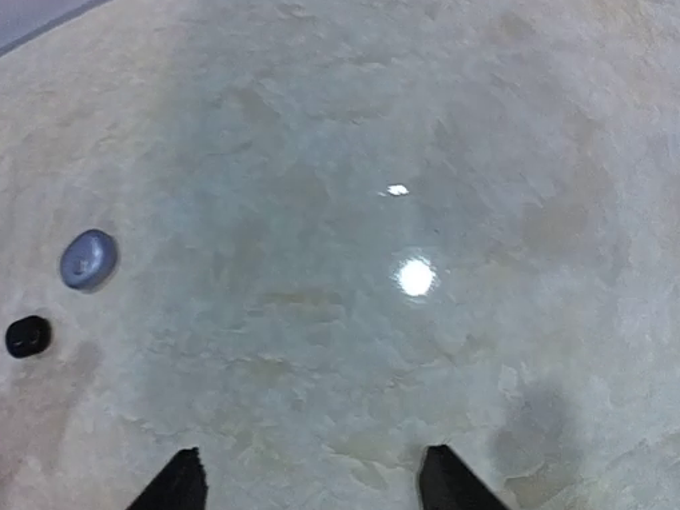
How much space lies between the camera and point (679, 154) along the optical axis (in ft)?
0.878

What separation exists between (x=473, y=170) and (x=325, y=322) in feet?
0.490

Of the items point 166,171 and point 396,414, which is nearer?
point 396,414

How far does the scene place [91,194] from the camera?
1.325ft

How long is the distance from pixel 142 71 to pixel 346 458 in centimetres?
41.3

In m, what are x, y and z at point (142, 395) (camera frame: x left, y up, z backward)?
(0.164, -0.120, -0.346)

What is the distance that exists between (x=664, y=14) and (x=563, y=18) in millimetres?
100

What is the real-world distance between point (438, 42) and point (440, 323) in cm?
22.0

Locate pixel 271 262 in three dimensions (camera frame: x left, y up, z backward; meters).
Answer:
(0.051, -0.006, -0.337)

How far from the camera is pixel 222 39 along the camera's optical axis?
1.298 feet

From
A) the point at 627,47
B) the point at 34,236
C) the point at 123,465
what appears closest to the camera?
the point at 627,47

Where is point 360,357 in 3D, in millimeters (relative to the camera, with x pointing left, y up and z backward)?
(-14, -70, -306)

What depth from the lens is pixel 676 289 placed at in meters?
0.254

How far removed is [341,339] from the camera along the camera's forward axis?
31.2 centimetres

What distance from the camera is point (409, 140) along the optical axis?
32.6 centimetres

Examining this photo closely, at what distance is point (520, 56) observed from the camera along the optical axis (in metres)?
0.314

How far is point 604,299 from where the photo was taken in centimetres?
26.9

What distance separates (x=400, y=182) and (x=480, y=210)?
0.199 feet

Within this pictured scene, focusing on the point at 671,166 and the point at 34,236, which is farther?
the point at 34,236

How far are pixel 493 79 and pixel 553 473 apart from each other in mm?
283

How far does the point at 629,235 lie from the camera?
0.270 metres

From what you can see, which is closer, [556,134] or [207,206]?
[556,134]

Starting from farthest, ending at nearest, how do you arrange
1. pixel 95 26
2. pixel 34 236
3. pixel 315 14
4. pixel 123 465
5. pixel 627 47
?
pixel 95 26, pixel 34 236, pixel 315 14, pixel 123 465, pixel 627 47
